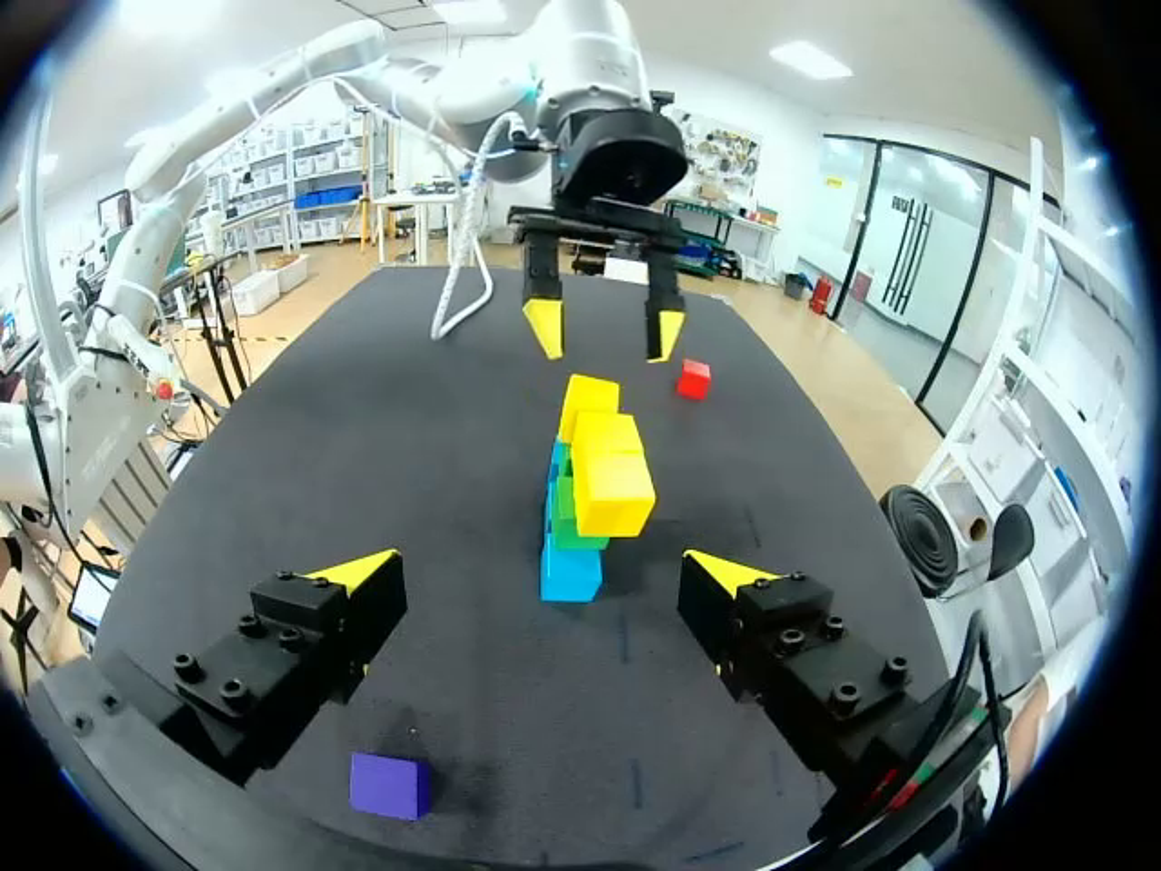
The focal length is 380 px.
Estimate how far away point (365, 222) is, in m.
3.396
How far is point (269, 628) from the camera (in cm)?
5.1
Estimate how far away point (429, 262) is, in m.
2.863
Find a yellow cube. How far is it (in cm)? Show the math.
Position in the image: (614, 494)
Opposite edges: (614, 454), (614, 536)
Apparent span = 536 - 454 = 82 px
True span ≈ 3.8 cm
Distance = focal length · true span / apparent span = 380 · 3.8 / 82 = 17.6 cm
